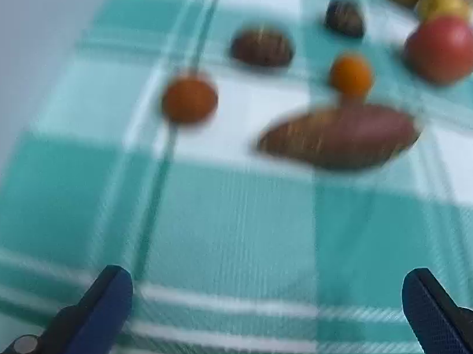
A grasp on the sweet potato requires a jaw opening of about 3.5 cm.
